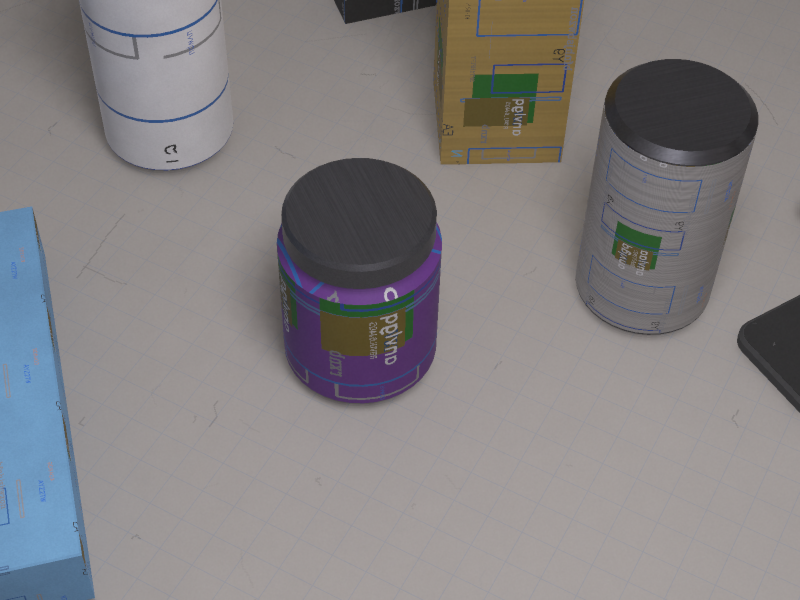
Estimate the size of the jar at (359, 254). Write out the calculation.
True span ≈ 11.1 cm
Endpoints: (359, 158), (359, 402)
Span in pixels = 402 - 158 = 244 px
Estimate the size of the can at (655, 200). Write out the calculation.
True span ≈ 13.2 cm
Endpoints: (620, 328), (695, 62)
Span in pixels = sqrt((695 - 620)^2 + (328 - 62)^2) = 276 px
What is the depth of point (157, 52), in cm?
68.8
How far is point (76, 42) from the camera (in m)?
0.821
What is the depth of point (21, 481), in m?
0.590
